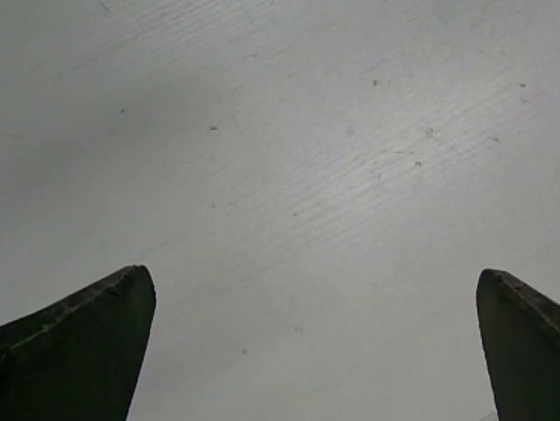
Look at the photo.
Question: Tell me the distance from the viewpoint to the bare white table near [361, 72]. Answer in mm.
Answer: 339

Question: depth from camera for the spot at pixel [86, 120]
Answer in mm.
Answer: 323

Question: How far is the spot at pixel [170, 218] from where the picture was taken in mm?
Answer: 341

